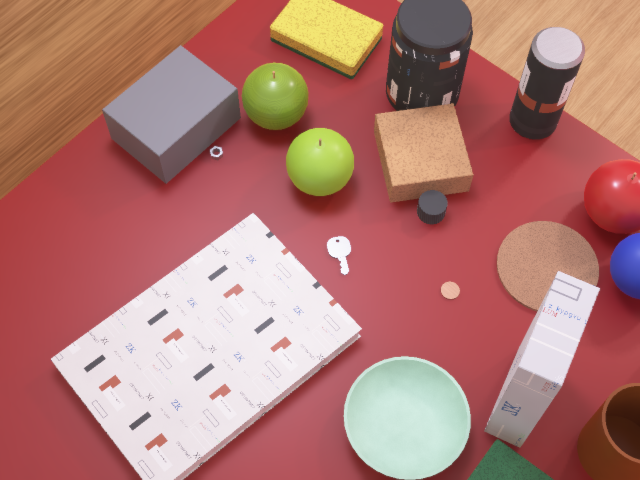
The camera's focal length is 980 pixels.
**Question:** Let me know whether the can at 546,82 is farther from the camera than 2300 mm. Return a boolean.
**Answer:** False

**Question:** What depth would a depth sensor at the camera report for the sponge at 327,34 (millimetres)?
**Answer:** 1117 mm.

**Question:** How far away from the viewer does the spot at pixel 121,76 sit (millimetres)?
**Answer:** 1312 mm.

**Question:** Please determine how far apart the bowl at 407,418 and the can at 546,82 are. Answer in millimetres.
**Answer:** 362 mm.

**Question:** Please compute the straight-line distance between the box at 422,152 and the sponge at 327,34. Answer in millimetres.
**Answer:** 192 mm.

